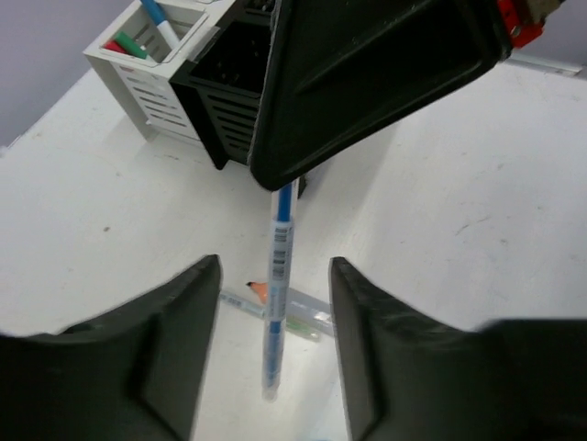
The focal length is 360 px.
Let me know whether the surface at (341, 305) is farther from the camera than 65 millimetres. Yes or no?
Yes
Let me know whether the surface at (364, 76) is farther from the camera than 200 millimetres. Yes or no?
No
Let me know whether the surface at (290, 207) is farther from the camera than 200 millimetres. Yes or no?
No
